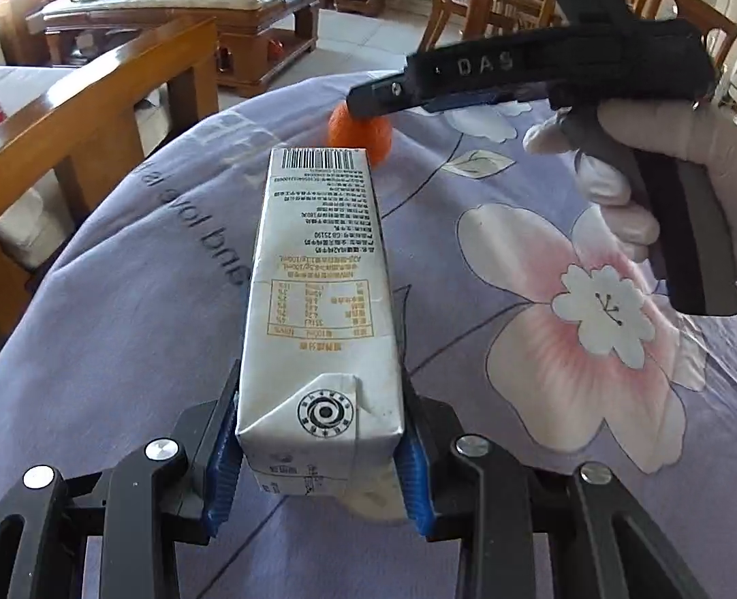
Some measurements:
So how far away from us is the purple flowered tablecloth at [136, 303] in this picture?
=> 14.9cm
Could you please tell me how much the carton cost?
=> Sorry, I can't tell its price.
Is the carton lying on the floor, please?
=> No, it isn't.
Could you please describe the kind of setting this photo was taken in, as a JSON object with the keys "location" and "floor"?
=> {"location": "indoors, in a room with wooden furniture", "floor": "light-coloured tiles"}
